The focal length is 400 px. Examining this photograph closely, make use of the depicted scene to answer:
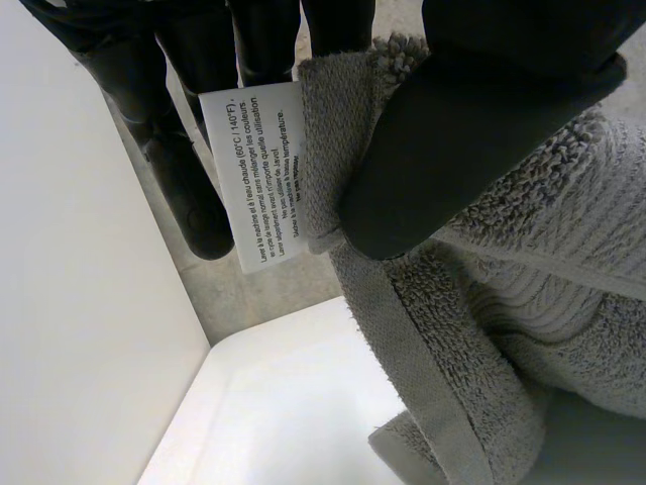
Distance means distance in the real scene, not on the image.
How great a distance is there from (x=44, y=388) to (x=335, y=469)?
0.244 metres

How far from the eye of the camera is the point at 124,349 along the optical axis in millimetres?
444

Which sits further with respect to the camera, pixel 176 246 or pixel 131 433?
pixel 176 246

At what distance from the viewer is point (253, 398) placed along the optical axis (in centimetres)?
45.0

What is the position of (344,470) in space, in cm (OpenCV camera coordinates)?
(1.5, 16.6, 29.2)

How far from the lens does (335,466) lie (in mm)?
298

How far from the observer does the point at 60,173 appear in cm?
44.0

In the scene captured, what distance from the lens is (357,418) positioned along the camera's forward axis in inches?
13.53

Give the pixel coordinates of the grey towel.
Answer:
(545, 293)

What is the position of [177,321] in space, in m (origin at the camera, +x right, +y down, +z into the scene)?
(-0.222, 0.115, 0.598)

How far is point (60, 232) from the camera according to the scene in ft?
1.335

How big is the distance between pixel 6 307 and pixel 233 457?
228 mm

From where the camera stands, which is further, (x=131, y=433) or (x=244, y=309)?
(x=244, y=309)

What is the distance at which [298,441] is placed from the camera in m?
0.345

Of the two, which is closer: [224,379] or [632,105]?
[224,379]

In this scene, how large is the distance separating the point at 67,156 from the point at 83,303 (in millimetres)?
185

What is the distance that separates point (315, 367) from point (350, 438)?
0.480 ft

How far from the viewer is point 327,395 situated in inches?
15.63
